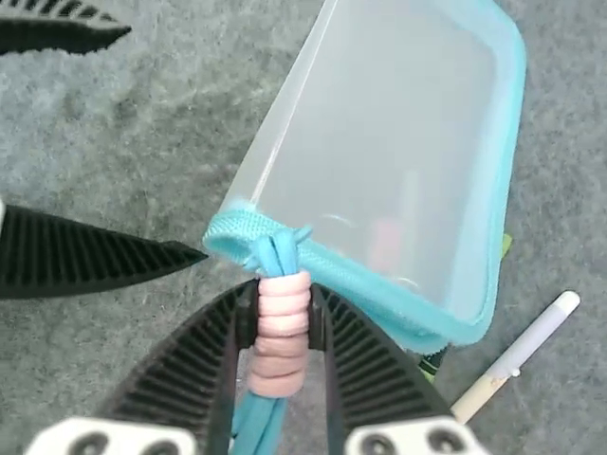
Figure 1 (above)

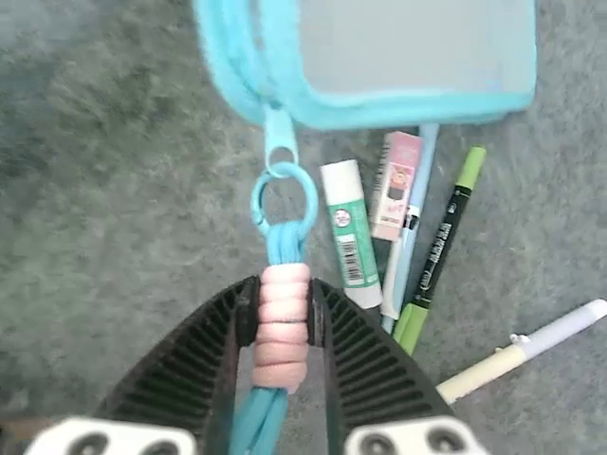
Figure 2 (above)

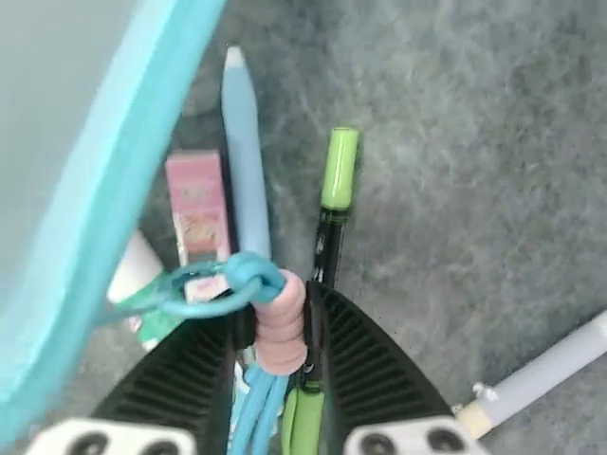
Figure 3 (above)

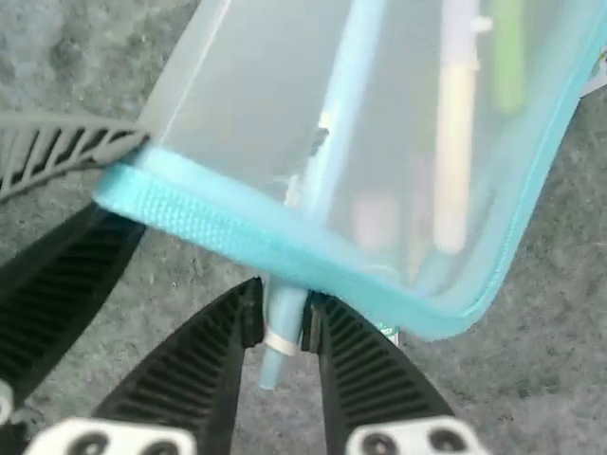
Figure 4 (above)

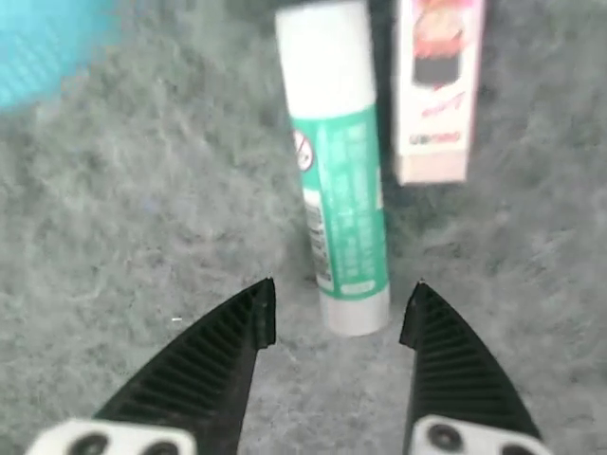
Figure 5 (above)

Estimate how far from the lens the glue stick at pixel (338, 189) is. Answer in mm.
103 millimetres.
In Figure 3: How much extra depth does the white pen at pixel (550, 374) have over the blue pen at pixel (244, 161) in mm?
30 millimetres.
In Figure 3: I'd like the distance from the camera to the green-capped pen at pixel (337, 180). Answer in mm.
153 millimetres.
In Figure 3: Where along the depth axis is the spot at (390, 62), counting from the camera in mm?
151 millimetres.
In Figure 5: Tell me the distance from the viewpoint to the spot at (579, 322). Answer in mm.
140 millimetres.
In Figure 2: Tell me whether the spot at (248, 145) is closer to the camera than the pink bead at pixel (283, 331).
No.
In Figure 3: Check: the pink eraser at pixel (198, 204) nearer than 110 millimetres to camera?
No.
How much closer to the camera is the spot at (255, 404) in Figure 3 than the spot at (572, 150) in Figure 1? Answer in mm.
143 millimetres.
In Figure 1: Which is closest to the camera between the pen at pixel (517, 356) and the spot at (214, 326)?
The spot at (214, 326).
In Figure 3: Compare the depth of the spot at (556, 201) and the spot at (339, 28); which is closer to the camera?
The spot at (339, 28).
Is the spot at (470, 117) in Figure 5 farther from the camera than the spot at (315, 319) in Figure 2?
No.
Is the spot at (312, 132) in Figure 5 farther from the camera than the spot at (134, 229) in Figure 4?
No.
